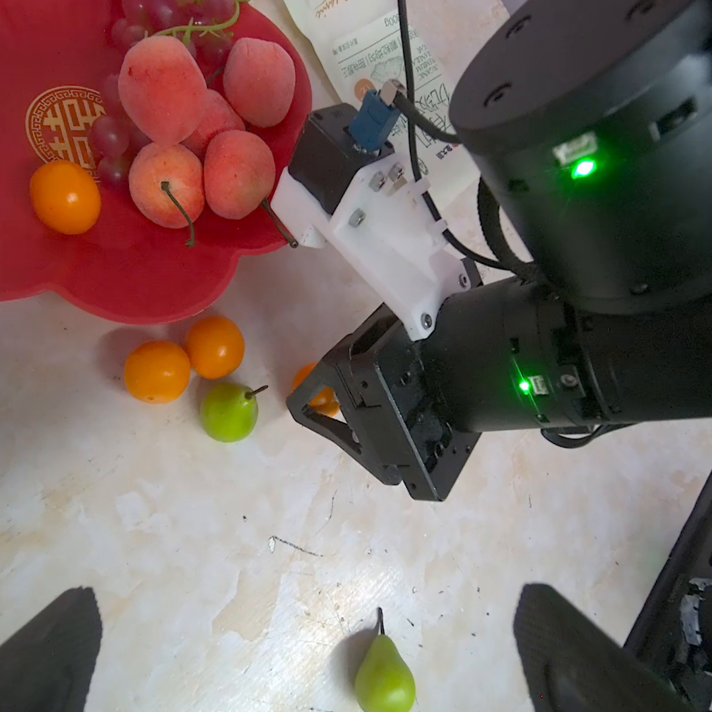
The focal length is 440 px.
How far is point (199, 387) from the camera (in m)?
0.253
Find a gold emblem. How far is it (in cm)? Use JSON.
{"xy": [66, 108], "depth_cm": 25.7}
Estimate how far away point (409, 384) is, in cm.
17.2
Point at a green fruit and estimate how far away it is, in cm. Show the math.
Pixel: (383, 682)
Edge pixels: (355, 679), (401, 657)
Apparent size = √((401 − 355)² + (679 − 657)²) = 51 px
Real size ≈ 2.8 cm
Distance = focal length × real size ÷ apparent size = 440 × 2.8 ÷ 51 = 24.2 cm
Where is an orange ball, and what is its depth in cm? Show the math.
Pixel: (159, 366)
Edge pixels: (124, 372), (190, 372)
Apparent size = 190 − 124 = 66 px
Real size ≈ 3.2 cm
Distance = focal length × real size ÷ apparent size = 440 × 3.2 ÷ 66 = 21.3 cm
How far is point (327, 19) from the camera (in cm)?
34.8
